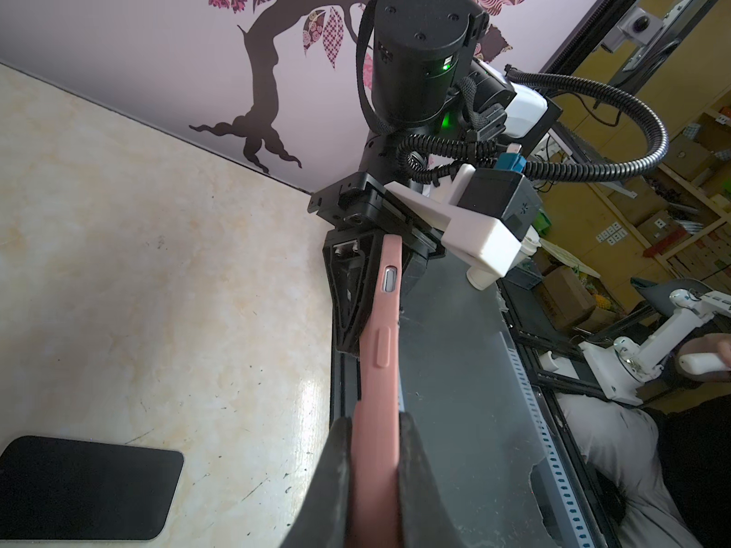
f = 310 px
Q1. How far away does pixel (x=283, y=87) sit from the point where this was shot in centimetres?
A1. about 63.0 cm

Q2. How far back from the lens is pixel (x=288, y=171) in centimetres?
A2. about 76.9 cm

Q3. What's the depth to pixel (x=339, y=286) in centimetres?
A3. about 23.0 cm

